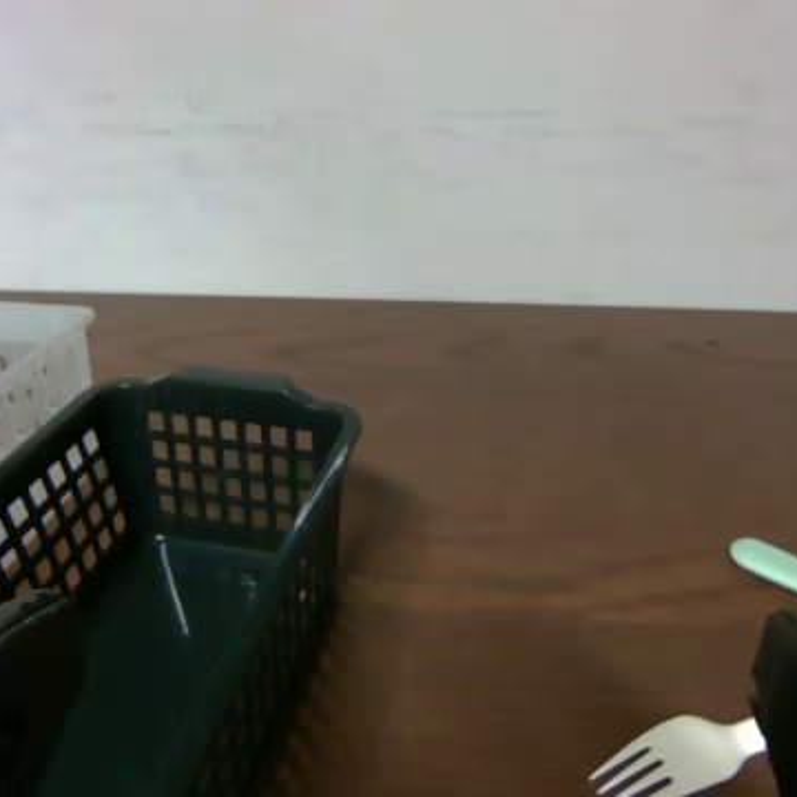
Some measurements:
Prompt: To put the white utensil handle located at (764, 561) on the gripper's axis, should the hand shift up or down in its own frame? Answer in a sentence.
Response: To aim directly at the white utensil handle located at (764, 561), the end effector must shift, in its own frame, down.

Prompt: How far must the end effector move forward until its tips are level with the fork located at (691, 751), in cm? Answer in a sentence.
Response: Depth-wise, along the approach, the fork located at (691, 751) lies in front of the fingers by 11.4 centimeters.

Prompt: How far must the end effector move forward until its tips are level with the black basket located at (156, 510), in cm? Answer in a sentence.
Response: Depth-wise, along the approach, the black basket located at (156, 510) lies in front of the fingers by 22.0 centimeters.

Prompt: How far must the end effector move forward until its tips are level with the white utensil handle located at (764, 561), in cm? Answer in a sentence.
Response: Depth-wise, along the approach, the white utensil handle located at (764, 561) lies in front of the fingers by 20.9 centimeters.

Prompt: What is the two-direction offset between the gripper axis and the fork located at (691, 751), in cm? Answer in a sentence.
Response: To center the fork located at (691, 751) on the tool axis, the gripper moves 10.3 centimeters right and 15.8 centimeters down.

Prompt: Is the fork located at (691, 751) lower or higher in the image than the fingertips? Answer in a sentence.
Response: The fork located at (691, 751) is lower in the image.

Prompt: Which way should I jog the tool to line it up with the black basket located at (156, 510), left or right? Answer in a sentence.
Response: Aligning the TCP with the black basket located at (156, 510) requires a shift to the left.

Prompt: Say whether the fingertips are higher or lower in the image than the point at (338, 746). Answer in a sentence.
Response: The fingertips are higher in the image.

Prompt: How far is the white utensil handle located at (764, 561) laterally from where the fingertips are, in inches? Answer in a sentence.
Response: The TCP must translate sideways to align with the white utensil handle located at (764, 561), by 6.6 inches right.

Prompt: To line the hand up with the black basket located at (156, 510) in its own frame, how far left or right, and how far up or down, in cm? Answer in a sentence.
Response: The in-plane displacement from the gripper axis to the black basket located at (156, 510) amounts to 12.5 centimeters left and 12.3 centimeters down.

